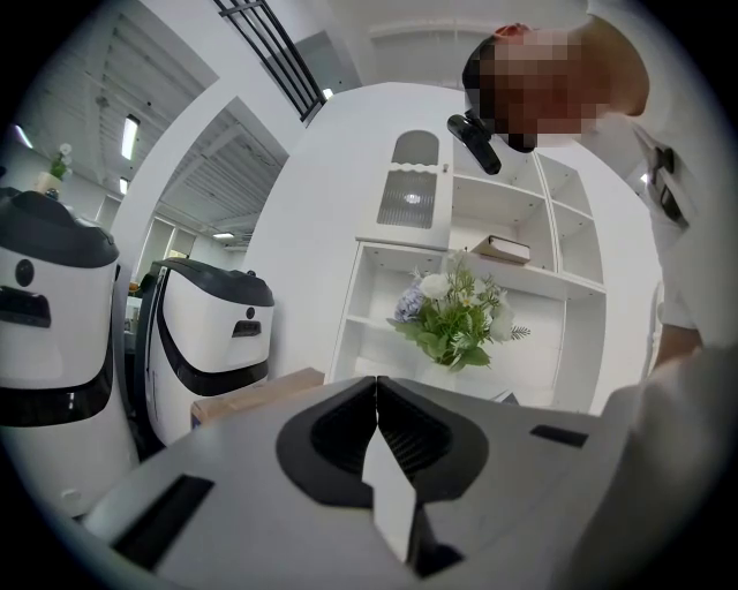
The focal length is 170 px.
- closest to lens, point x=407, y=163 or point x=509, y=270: Point x=509, y=270.
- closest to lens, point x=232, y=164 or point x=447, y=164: Point x=447, y=164.
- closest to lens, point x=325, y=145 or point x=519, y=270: Point x=519, y=270.
